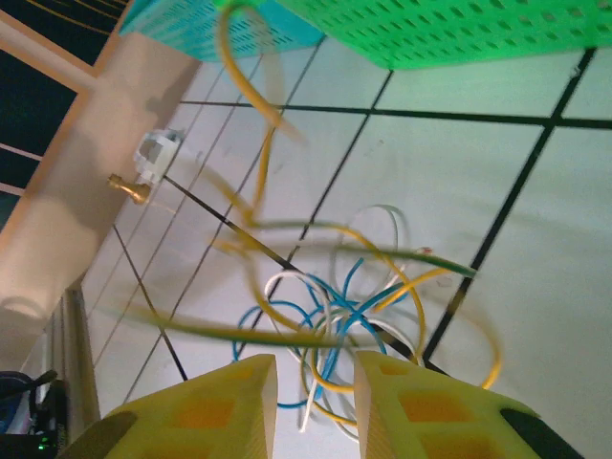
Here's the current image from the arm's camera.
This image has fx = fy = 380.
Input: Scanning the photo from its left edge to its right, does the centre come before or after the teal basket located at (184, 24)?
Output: After
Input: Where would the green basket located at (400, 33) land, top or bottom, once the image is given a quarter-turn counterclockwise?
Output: Top
